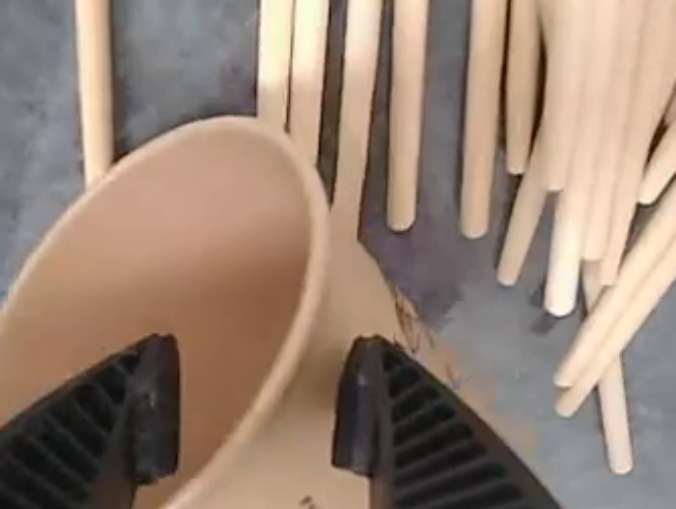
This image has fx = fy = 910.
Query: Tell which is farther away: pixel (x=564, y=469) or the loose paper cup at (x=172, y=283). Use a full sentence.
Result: Between pixel (x=564, y=469) and the loose paper cup at (x=172, y=283), the more distant from the lens is pixel (x=564, y=469).
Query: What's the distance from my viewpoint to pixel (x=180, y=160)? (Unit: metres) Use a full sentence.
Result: Looking through the camera, pixel (x=180, y=160) is about 0.163 m away.
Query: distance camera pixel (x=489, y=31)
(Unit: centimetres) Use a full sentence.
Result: From where the picture was taken, pixel (x=489, y=31) is about 15.1 cm away.
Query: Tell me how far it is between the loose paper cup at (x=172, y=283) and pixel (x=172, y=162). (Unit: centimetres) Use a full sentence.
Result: Pixel (x=172, y=162) lies at a distance from the loose paper cup at (x=172, y=283) of about 2.6 cm.
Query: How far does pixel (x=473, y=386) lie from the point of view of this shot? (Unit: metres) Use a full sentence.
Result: The camera sees pixel (x=473, y=386) at a depth of 0.208 m.
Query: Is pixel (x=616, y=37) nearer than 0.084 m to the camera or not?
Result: No.
